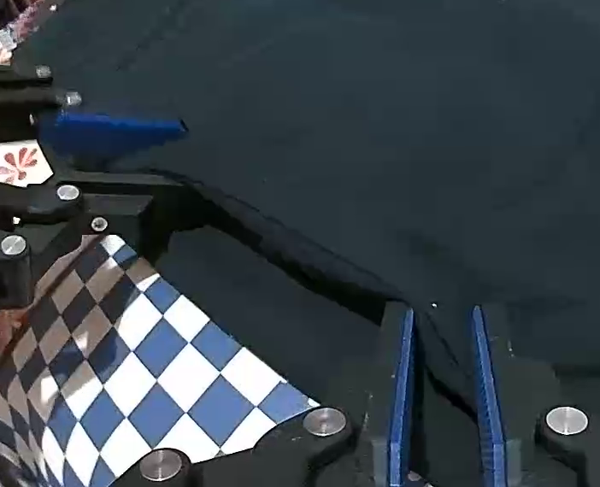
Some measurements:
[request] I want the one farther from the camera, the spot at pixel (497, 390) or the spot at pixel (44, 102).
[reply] I think the spot at pixel (44, 102).
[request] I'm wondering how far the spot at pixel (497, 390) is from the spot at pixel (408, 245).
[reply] I'd say 7.3 centimetres.
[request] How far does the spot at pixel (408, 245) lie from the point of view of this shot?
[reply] Depth: 15.3 centimetres.
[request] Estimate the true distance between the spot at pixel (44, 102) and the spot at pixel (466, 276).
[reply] Around 15.8 centimetres.
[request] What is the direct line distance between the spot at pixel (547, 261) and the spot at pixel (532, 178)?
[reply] Somewhere around 3.0 centimetres.
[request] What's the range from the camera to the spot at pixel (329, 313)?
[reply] The camera is 15.5 centimetres from the spot at pixel (329, 313).
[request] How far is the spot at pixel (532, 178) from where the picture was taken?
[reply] Approximately 15.3 centimetres.
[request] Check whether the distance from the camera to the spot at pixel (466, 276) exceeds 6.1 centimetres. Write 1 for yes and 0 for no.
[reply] 1
